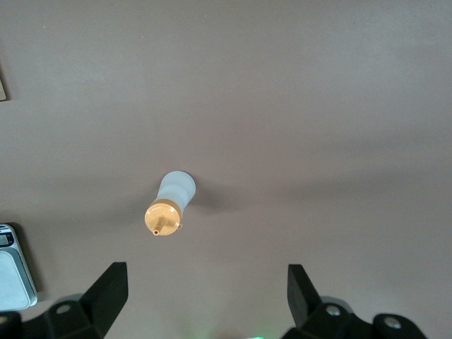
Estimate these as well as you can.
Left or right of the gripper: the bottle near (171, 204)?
Left.
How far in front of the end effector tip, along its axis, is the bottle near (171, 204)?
~9.8 in.
